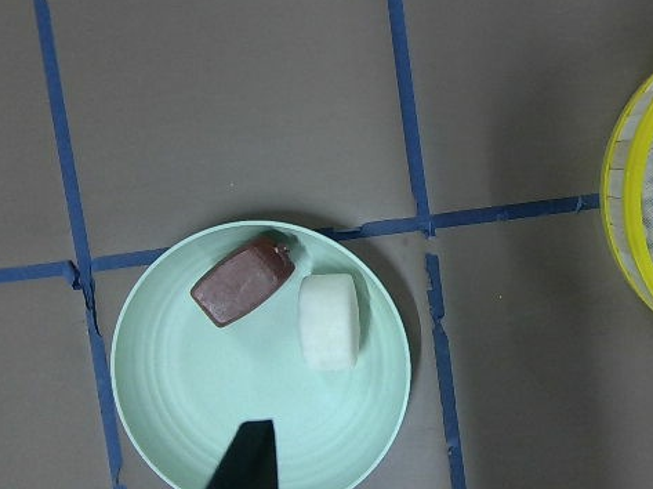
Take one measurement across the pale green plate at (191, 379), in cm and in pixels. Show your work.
True size ≈ 20.0 cm
Edge pixels: (115, 337), (407, 392)
Size in the image = √((407 - 115)² + (392 - 337)²) = 297 px
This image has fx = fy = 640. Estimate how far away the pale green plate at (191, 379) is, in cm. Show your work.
Distance = focal length · true size / size in the image = 640 · 20.0 / 297 = 43.1 cm
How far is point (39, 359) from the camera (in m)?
0.46
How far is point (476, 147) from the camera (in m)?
0.44
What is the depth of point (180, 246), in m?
0.42
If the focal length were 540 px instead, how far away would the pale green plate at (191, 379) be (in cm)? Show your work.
Distance = focal length · true size / size in the image = 540 · 20.0 / 297 = 36.4 cm
